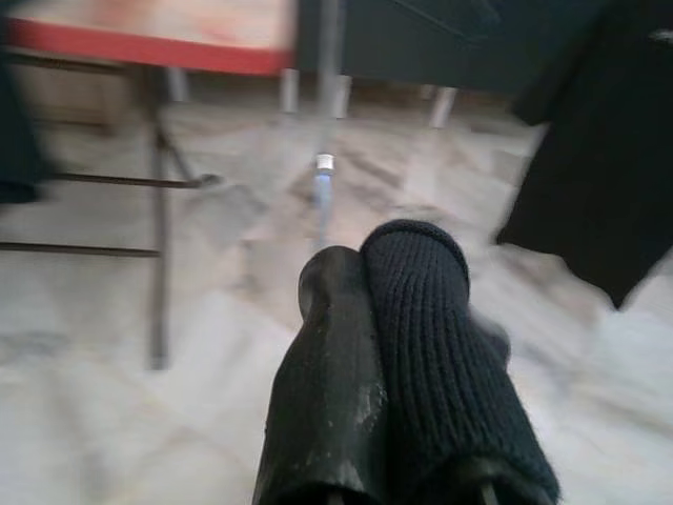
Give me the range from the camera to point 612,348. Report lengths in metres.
1.011m
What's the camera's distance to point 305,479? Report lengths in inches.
2.9in
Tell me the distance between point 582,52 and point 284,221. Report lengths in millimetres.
765mm
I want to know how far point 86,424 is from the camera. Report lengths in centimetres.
76.4cm
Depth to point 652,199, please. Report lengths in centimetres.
84.0cm
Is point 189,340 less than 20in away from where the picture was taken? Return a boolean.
false
